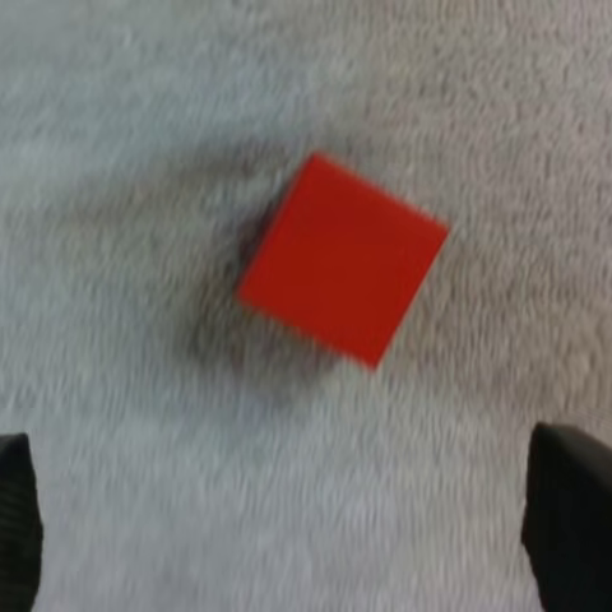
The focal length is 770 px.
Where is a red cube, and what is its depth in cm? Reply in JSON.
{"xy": [341, 258], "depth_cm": 19.0}
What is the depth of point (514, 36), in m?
0.228
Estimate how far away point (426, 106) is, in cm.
22.7
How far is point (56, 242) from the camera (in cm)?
22.2
